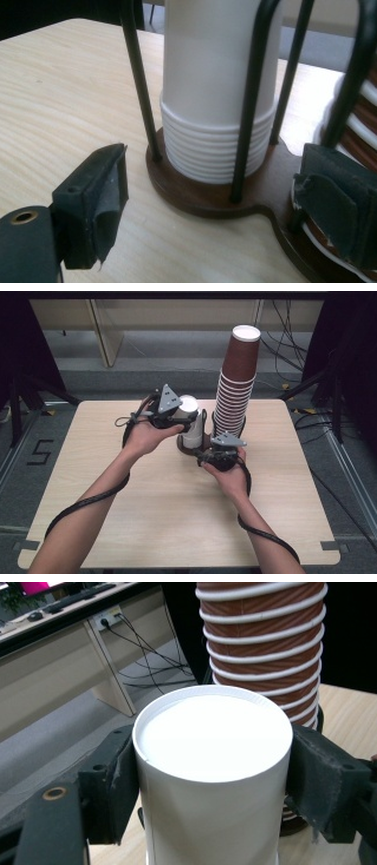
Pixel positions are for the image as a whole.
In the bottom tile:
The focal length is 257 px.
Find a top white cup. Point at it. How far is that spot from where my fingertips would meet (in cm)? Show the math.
Where the fingertips would meet: at (213, 740), depth ~ 11.4 cm
Top white cup: at (213, 759), depth ~ 8.0 cm
Forward = object depth - fingertip depth = 8.0 - 11.4 = -3.4 cm
Right of the fingertips ~ -0.3 cm
Down from the fingertips ~ 0.4 cm
Straight-line distance = sqrt(forward**2 + right**2 + down**2) = sqrt((-3.4)**2 + (-0.3)**2 + 0.4**2) = 3.4 cm
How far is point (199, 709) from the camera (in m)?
0.100
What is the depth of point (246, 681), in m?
0.185
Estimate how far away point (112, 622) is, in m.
1.402
